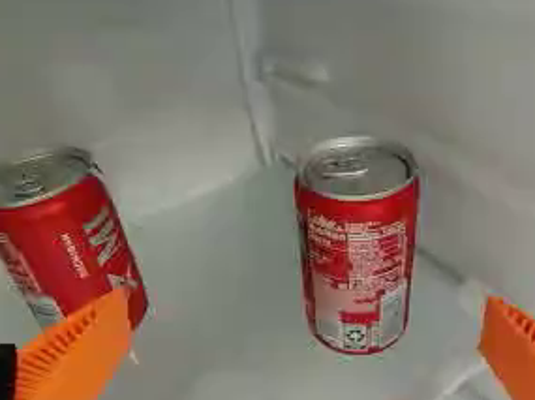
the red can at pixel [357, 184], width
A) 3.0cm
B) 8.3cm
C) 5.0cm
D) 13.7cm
C) 5.0cm
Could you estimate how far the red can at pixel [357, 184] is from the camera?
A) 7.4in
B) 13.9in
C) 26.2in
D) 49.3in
A) 7.4in
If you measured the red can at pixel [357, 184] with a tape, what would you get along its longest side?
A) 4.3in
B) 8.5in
A) 4.3in
